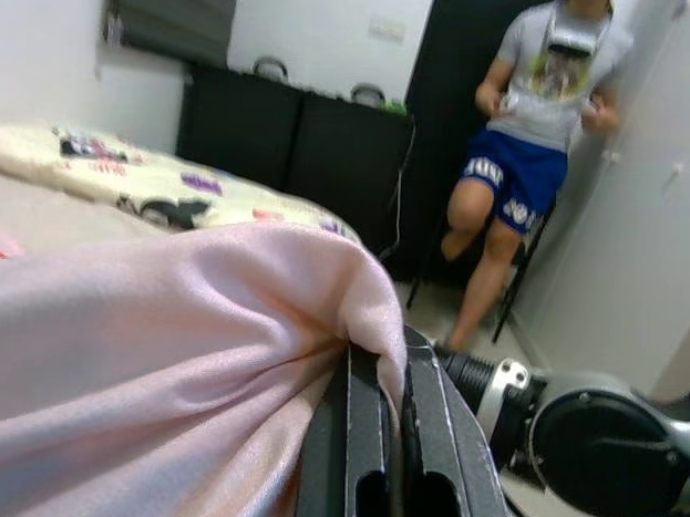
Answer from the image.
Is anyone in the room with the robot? Yes, one person
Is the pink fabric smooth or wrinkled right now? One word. Wrinkled
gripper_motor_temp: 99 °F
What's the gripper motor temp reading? 99 °F
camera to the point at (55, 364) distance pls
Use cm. 8.5 cm
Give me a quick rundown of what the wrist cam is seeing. It's an indoor room with a pale pink cloth at the gripper jaws in the foreground and a cream, patterned bed or cushioned surface behind it. A person in a grey T-shirt and blue shorts is at the upper right, with black furniture along the back. Part of a robot arm or similar machinery shows at the lower right.
